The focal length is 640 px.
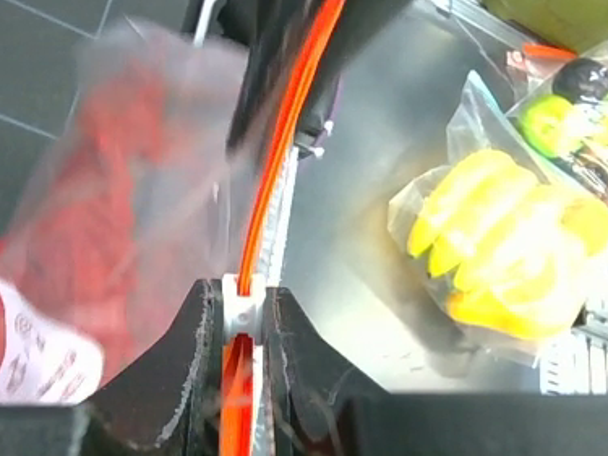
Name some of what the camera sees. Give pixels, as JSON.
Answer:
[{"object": "white label", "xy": [42, 348]}, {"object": "zip-top bag", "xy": [98, 174]}]

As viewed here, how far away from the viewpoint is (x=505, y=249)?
612mm

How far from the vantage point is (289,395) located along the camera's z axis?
3.36 inches

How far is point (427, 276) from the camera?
25.41 inches

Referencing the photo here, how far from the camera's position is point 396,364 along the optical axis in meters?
0.62

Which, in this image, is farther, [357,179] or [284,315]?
[357,179]

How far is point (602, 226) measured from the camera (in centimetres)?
70.2

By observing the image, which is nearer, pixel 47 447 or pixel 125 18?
pixel 47 447

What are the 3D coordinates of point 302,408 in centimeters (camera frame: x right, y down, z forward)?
(0.0, 2.2, 7.9)

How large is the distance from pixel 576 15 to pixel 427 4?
193 millimetres

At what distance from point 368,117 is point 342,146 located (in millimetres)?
57

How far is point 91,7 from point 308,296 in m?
0.32

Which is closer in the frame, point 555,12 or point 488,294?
point 488,294

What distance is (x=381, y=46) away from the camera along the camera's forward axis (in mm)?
739

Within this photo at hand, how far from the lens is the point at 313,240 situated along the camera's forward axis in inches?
23.87

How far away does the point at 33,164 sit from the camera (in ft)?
1.59

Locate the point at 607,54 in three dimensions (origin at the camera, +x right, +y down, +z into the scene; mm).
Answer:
(359, -206, 775)

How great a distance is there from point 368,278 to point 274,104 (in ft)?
1.64
